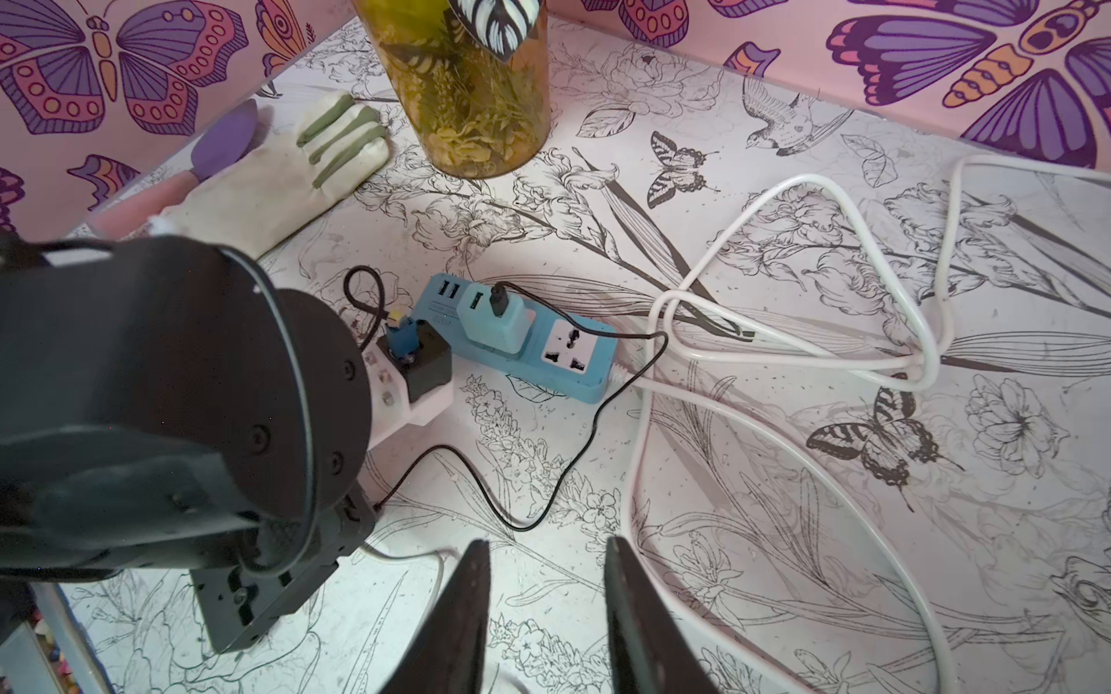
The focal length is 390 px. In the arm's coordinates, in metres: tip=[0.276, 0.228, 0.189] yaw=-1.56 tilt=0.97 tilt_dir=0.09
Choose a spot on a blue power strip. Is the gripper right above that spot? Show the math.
Blue power strip: at (580, 379)
Where the gripper would land: (577, 566)
Offset right in the image ≈ 0.006 m
Offset up in the image ≈ 0.106 m
Image right, in the arm's axes = (cos(yaw), sin(yaw)) = (cos(-1.56), sin(-1.56)) = (0.011, -1.000)
Image up, in the arm's axes = (-sin(yaw), cos(yaw)) = (1.000, 0.011)
Move = offset right × image right + offset up × image up = 0.006 × (0.011, -1.000) + 0.106 × (1.000, 0.011) = (0.106, -0.005) m
New position = tip + move = (0.276, 0.228) + (0.106, -0.005) = (0.382, 0.223) m
Length of the move = √(0.106² + (-0.005)²) = 0.106 m
Lined up (within 0.02 m)? 0.106 ≥ 0.02, so no
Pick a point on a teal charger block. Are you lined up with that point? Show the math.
Teal charger block: at (495, 331)
Where the gripper would land: (577, 566)
Offset right in the image ≈ -0.046 m
Offset up in the image ≈ 0.122 m
Image right, in the arm's axes = (cos(yaw), sin(yaw)) = (cos(-1.56), sin(-1.56)) = (0.011, -1.000)
Image up, in the arm's axes = (-sin(yaw), cos(yaw)) = (1.000, 0.011)
Move = offset right × image right + offset up × image up = -0.046 × (0.011, -1.000) + 0.122 × (1.000, 0.011) = (0.121, 0.047) m
New position = tip + move = (0.276, 0.228) + (0.121, 0.047) = (0.397, 0.275) m
Length of the move = √(0.121² + 0.047²) = 0.130 m
Lined up (within 0.02 m)? 0.130 ≥ 0.02, so no
